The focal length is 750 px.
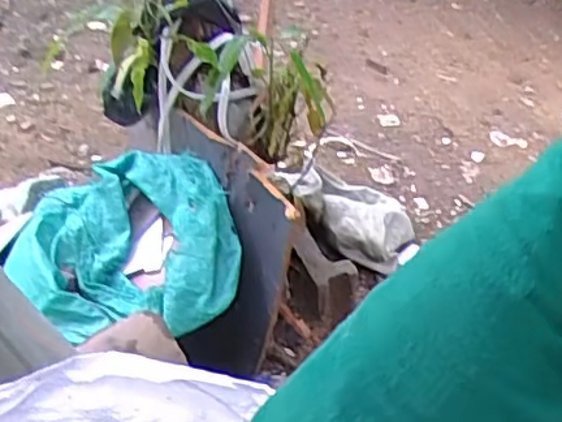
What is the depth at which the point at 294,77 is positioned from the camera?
1.430 m

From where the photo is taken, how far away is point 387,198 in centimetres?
227.3

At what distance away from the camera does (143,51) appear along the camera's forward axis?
147.8cm

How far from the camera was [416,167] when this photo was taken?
8.300ft

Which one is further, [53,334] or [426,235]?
[426,235]

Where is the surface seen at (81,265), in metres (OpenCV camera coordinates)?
(-0.361, 0.098, 1.377)

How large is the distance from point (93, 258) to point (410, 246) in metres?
1.018

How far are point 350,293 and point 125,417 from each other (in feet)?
4.187

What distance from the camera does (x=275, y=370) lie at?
1.617m

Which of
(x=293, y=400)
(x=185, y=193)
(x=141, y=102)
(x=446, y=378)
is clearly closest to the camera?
(x=446, y=378)

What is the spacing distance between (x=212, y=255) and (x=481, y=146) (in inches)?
67.90

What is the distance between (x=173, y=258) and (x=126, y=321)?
0.434ft

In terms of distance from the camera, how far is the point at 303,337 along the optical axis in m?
1.722

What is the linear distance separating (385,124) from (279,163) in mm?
1320

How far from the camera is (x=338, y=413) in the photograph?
0.279 m

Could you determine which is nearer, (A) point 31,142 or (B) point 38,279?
(B) point 38,279

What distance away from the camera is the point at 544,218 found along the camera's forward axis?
25.7cm

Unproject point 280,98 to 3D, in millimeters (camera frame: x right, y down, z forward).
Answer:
(-1, -221, 1476)

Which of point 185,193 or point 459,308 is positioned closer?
point 459,308

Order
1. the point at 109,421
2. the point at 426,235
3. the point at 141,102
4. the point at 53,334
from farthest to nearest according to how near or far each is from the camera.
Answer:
the point at 426,235
the point at 141,102
the point at 53,334
the point at 109,421

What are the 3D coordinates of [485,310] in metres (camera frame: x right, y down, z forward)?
(0.072, 0.035, 0.262)

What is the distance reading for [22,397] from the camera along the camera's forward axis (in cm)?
48.7

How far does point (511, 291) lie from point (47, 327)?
59.7 centimetres
